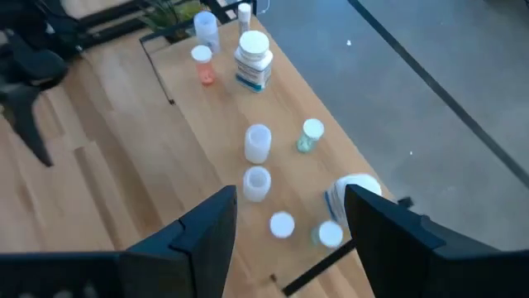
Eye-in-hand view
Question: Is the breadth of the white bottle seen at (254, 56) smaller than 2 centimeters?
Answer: No

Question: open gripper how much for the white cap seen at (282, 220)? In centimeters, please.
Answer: 2.7 centimeters

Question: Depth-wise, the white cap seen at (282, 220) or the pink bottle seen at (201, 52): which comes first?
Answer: The white cap

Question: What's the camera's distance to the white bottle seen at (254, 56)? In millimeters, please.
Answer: 351 millimeters

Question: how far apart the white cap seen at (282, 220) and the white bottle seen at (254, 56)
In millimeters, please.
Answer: 210 millimeters

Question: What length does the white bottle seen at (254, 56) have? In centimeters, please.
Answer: 8.6 centimeters

